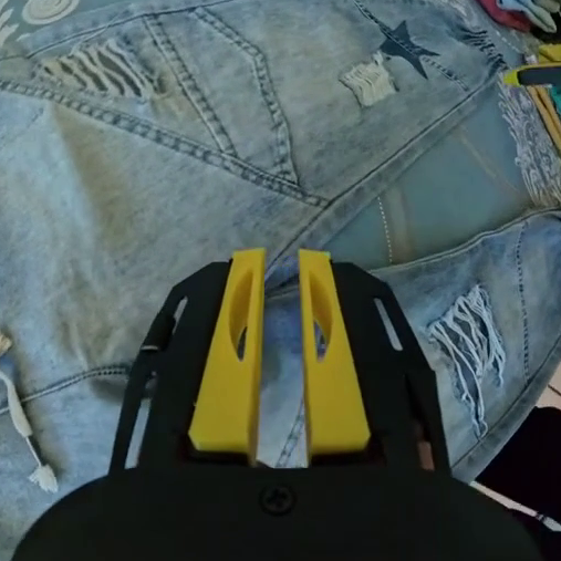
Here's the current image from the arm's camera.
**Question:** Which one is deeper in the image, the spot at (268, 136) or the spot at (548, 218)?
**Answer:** The spot at (548, 218)

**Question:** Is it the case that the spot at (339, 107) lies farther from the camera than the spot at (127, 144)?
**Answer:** Yes

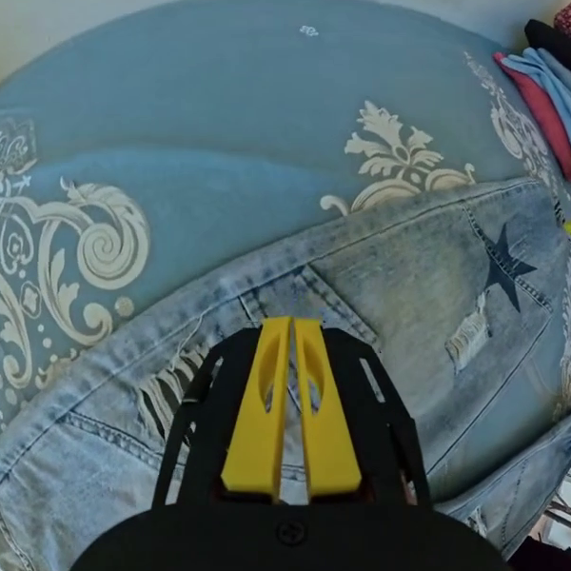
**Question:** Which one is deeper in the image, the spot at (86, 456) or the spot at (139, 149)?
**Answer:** The spot at (139, 149)

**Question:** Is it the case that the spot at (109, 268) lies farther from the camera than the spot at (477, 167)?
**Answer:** No

